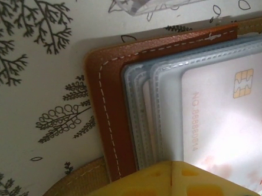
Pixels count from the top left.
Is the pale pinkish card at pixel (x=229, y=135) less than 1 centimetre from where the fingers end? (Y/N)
N.

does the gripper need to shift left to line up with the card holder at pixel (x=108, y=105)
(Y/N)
Y.

